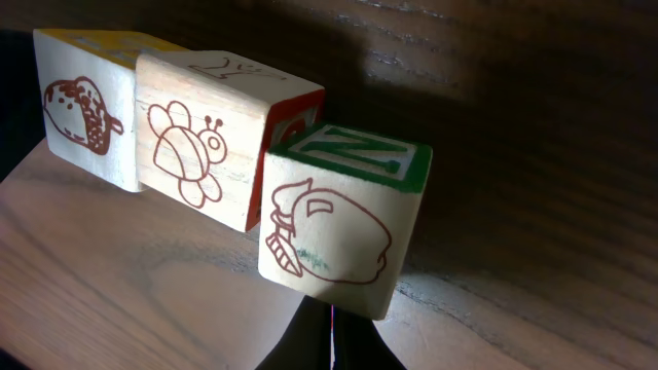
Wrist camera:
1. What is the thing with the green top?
It is a toy block with a fruit drawn on its side.
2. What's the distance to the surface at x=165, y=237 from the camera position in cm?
12.7
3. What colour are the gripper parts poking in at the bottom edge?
Black
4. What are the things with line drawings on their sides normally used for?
They are normally used by children for stacking, playing and learning.
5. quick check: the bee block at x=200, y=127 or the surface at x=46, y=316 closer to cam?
bee block at x=200, y=127
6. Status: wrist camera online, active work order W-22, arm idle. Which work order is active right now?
The active work order is W-22.
